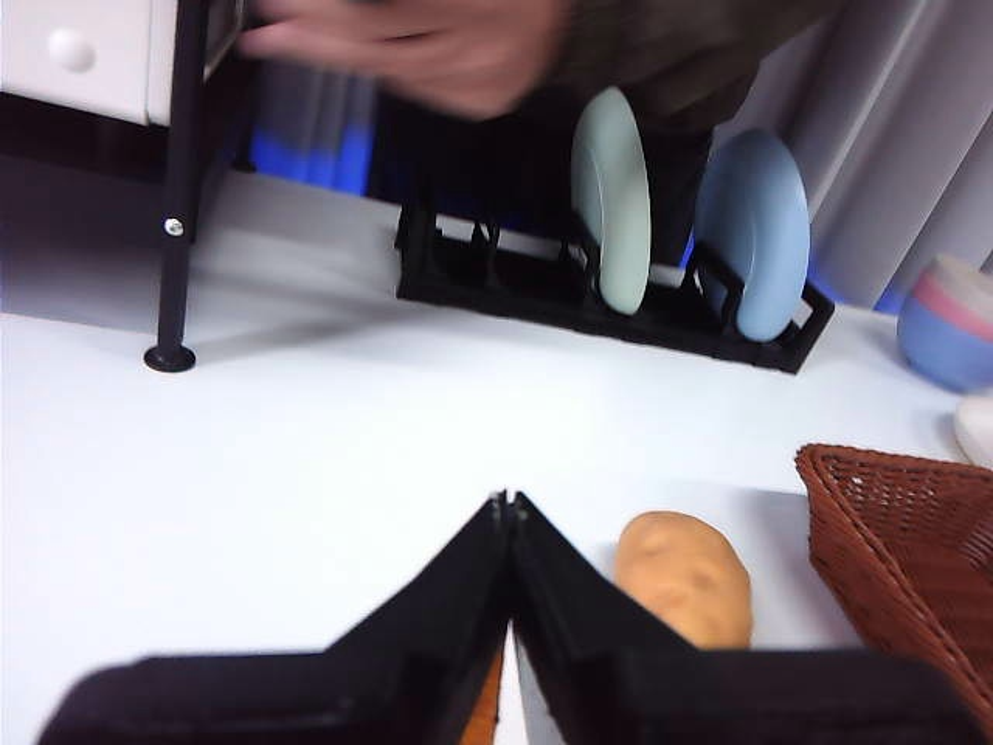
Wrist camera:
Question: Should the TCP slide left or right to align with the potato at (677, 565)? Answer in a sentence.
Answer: From the hand's current position, the potato at (677, 565) is to the right.

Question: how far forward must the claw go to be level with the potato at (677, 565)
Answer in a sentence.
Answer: Ignoring sideways offset, the potato at (677, 565) is ahead of the fingertips along the gripper's pointing direction by 15.4 centimetres.

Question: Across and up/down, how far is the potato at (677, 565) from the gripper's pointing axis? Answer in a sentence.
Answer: The sideways and vertical offset from the gripper's axis to the potato at (677, 565) is 7.7 centimetres right and 12.2 centimetres down.

